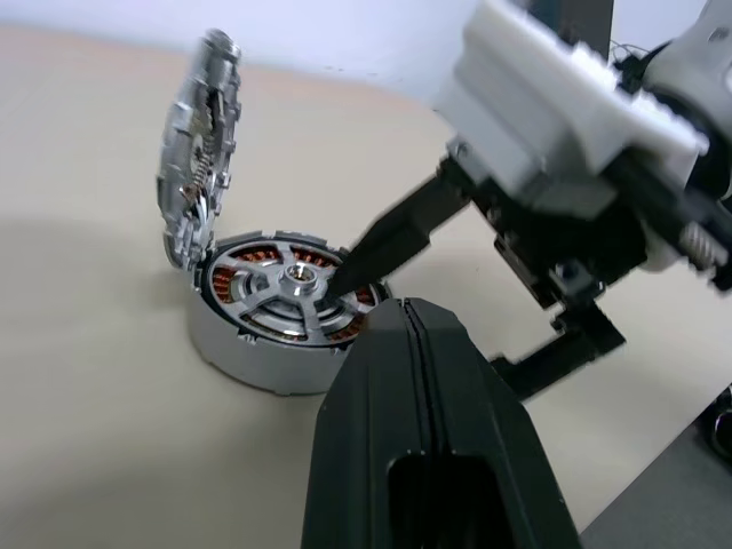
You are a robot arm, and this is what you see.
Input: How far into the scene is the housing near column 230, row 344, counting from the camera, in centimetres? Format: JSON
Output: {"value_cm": 17.6}
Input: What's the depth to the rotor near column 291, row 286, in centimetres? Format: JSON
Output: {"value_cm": 19.6}
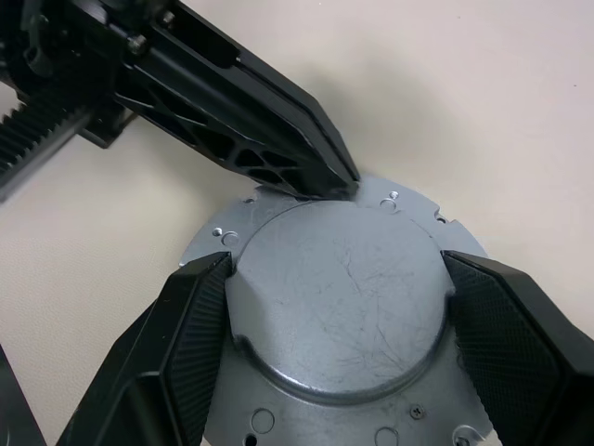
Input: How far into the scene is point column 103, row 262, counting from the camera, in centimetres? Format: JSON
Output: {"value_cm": 13.7}
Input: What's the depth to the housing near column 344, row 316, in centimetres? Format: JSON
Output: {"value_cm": 8.7}
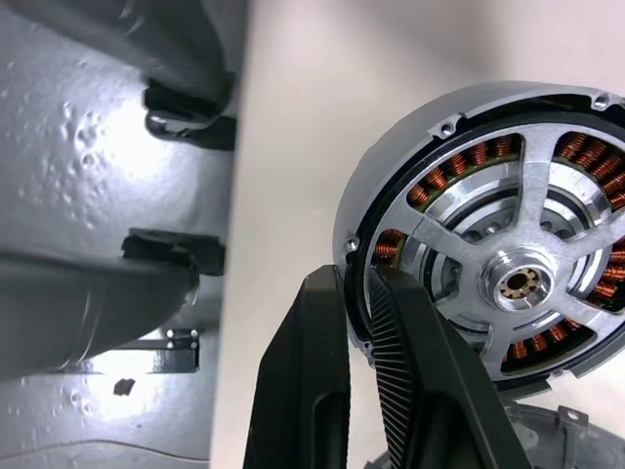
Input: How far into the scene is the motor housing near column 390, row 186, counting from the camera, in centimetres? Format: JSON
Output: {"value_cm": 8.8}
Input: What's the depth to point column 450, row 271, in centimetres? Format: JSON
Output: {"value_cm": 9.8}
